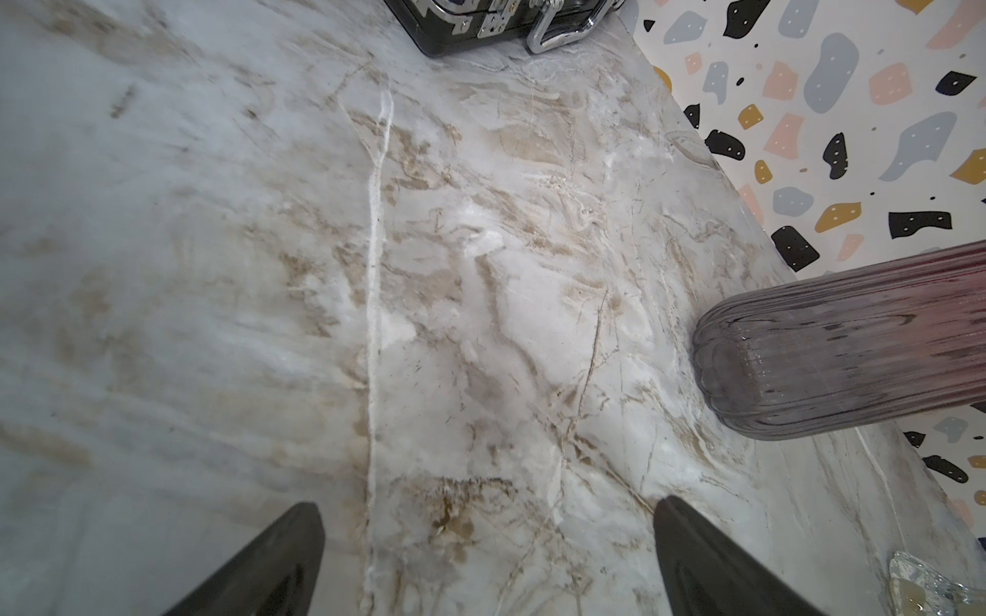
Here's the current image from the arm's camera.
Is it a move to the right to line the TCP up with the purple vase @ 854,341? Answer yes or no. yes
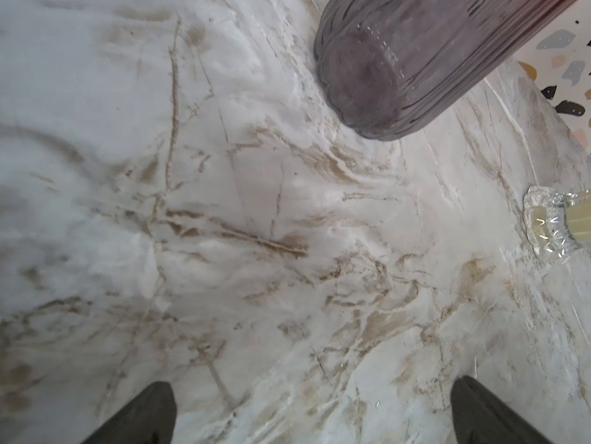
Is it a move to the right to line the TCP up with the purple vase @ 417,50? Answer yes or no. yes
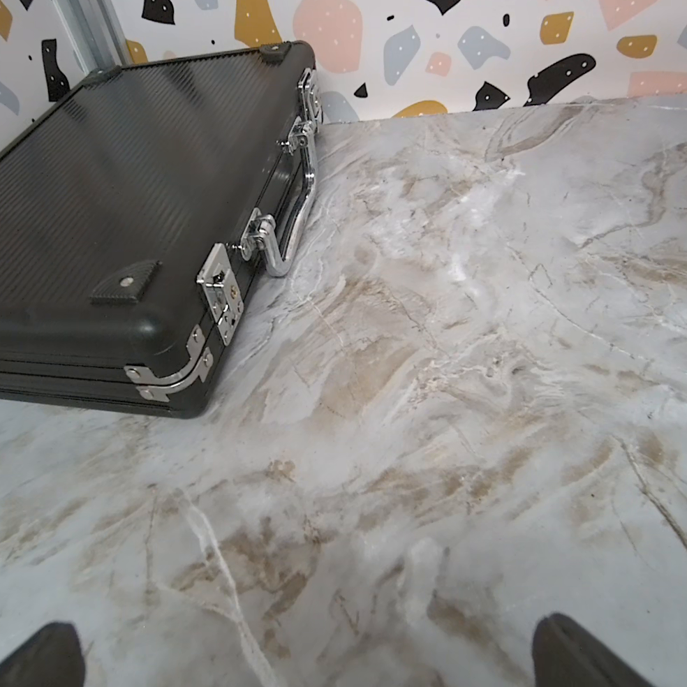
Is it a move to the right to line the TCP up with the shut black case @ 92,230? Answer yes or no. no
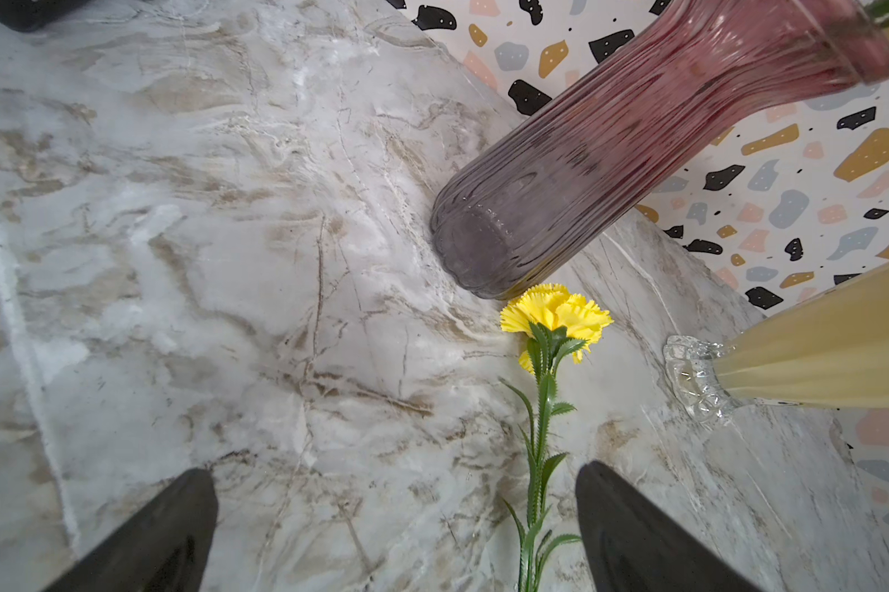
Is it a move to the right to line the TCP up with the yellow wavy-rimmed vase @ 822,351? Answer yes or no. yes
